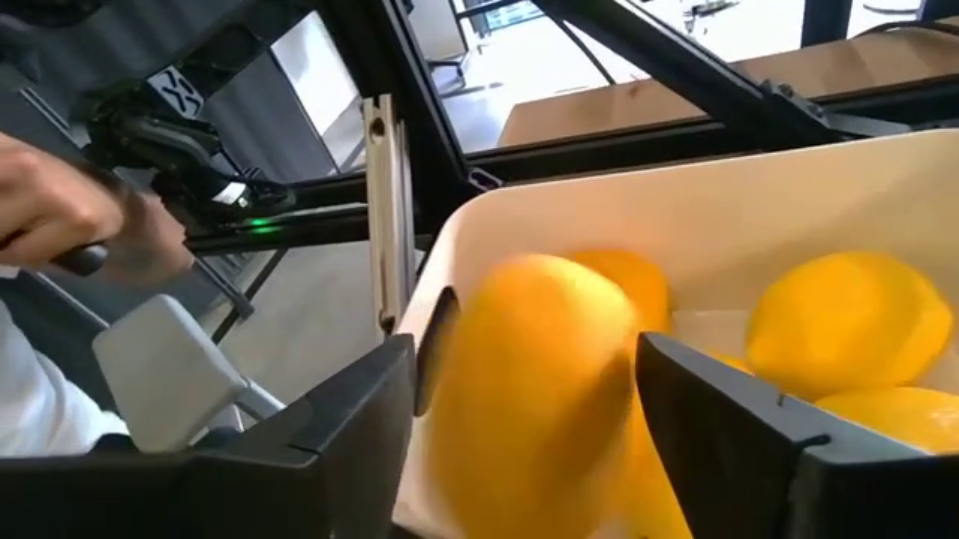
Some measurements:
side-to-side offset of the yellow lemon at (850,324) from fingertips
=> right by 96 mm
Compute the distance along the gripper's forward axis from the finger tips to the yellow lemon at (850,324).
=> 32 mm
